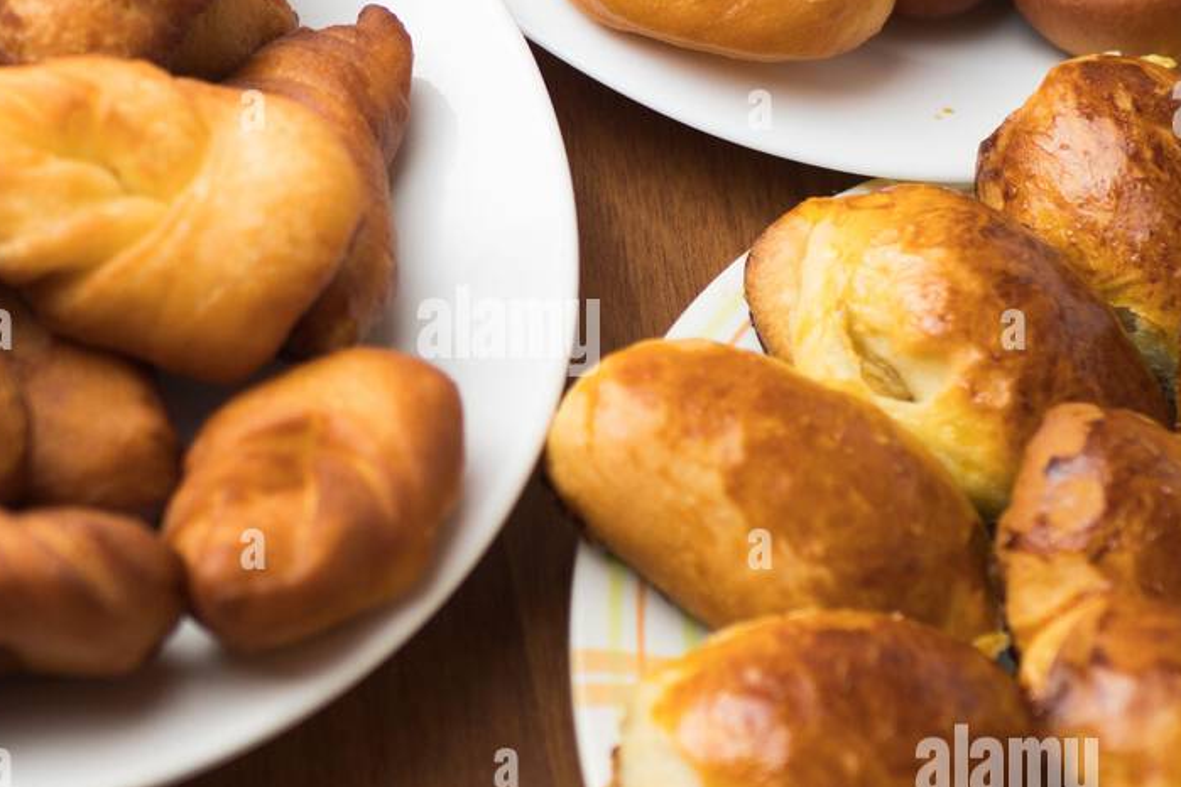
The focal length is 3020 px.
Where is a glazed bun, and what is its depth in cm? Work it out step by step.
Pixel: (766, 490)
Edge pixels: (555, 416), (985, 578)
Size in pixels = sqrt((985 - 555)^2 + (578 - 416)^2) = 460 px
True size: about 9.1 cm
Depth = focal length * true size / size in pixels = 3020 * 9.1 / 460 = 59.7 cm
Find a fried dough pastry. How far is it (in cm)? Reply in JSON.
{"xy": [137, 205], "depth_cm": 58.1}
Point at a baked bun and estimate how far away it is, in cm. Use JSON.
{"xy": [825, 782], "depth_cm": 54.2}
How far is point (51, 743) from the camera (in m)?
0.565
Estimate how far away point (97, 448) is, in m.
0.574
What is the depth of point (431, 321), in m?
0.645
